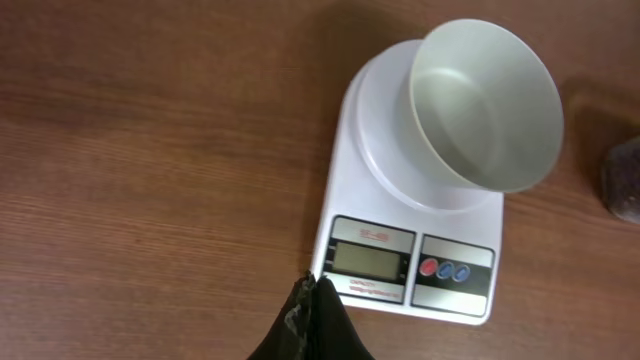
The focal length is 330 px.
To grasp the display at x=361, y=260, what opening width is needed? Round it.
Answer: 2 cm.
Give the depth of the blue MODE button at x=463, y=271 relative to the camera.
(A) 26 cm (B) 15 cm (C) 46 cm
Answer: (A)
